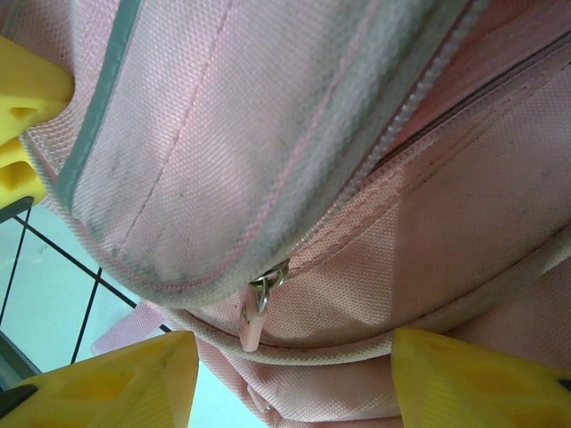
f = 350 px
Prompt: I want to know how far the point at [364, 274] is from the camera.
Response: About 98 millimetres.

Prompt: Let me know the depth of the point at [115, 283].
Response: Depth: 243 millimetres.

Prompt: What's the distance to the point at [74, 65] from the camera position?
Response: Close to 104 millimetres.

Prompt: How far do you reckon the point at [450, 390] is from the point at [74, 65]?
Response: About 126 millimetres apart.

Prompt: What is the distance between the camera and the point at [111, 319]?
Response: Looks like 245 millimetres.

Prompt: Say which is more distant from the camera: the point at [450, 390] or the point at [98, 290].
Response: The point at [98, 290] is more distant.

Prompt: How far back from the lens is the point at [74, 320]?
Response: The depth is 262 millimetres.

